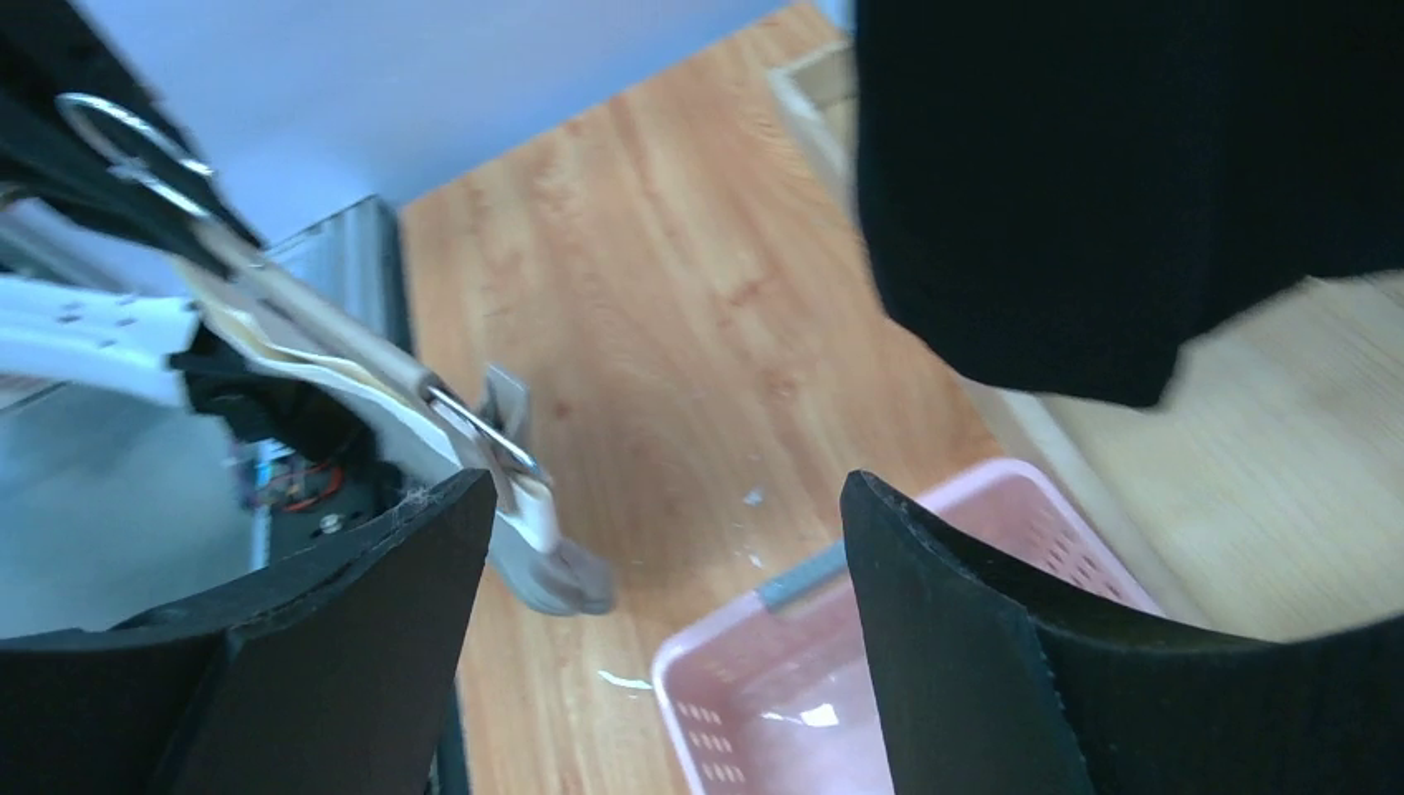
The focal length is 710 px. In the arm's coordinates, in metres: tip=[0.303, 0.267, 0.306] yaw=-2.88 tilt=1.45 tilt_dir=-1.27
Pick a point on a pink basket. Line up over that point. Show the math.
Pink basket: at (762, 686)
Spot straight below the gripper: (845, 709)
Gap right in the image ~ -0.044 m
Gap up in the image ~ 0.014 m
Image right, in the arm's axes = (cos(yaw), sin(yaw)) = (cos(-2.88), sin(-2.88)) = (-0.966, -0.259)
Image up, in the arm's axes = (-sin(yaw), cos(yaw)) = (0.259, -0.966)
Move = gap right * image right + gap up * image up = -0.044 * (-0.966, -0.259) + 0.014 * (0.259, -0.966) = (0.046, -0.002) m
New position = tip + move = (0.303, 0.267) + (0.046, -0.002) = (0.349, 0.265) m
Distance to move = sqrt(0.046**2 + (-0.002)**2) = 0.046 m
Lined up to begin with (within 0.02 m)? 0.046 >= 0.02, so no
